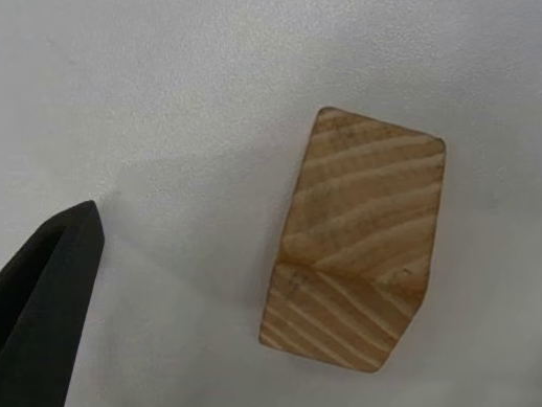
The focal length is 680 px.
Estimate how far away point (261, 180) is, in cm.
12.7
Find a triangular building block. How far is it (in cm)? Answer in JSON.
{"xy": [359, 239], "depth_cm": 10.9}
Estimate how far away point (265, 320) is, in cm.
12.5
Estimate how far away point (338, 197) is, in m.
0.113
